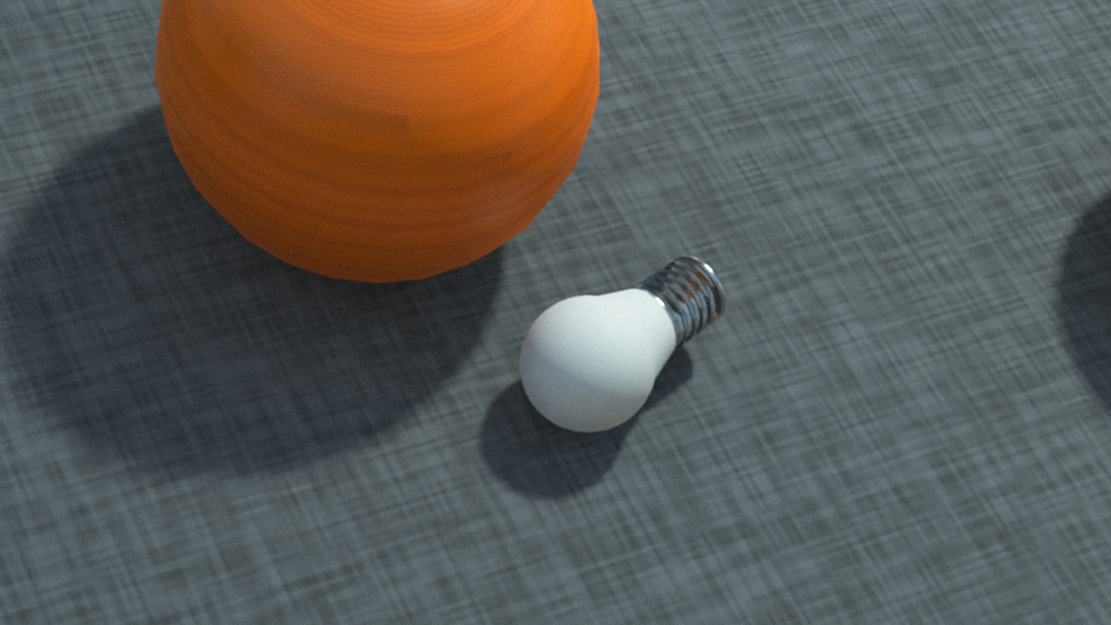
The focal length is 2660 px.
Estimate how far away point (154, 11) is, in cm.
52.4
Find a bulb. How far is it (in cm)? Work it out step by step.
Location: (614, 345)
Edge pixels: (576, 296), (659, 371)
Size in pixels = sqrt((659 - 576)^2 + (371 - 296)^2) = 112 px
Physical size ≈ 2.0 cm
Depth = focal length * physical size / size in pixels = 2660 * 2.0 / 112 = 47.5 cm
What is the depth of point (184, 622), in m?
0.44
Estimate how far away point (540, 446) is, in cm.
47.5
